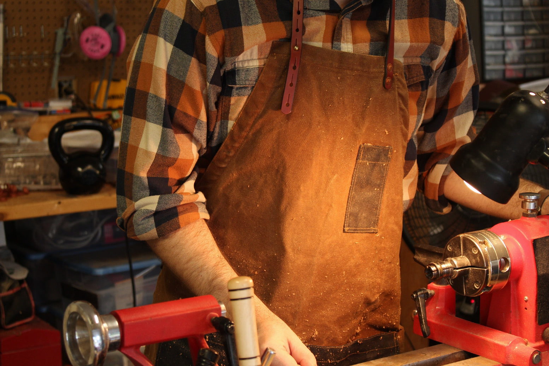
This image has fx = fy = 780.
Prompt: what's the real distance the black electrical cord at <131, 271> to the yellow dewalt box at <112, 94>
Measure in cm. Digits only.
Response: 86.4

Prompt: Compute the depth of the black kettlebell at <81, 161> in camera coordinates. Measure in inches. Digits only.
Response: 97.7

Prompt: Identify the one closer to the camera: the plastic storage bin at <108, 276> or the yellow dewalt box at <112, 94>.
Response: plastic storage bin

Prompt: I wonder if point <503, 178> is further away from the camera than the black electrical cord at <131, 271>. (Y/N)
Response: N

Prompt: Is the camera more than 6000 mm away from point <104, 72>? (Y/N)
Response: N

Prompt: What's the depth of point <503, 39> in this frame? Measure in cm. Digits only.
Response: 279.7

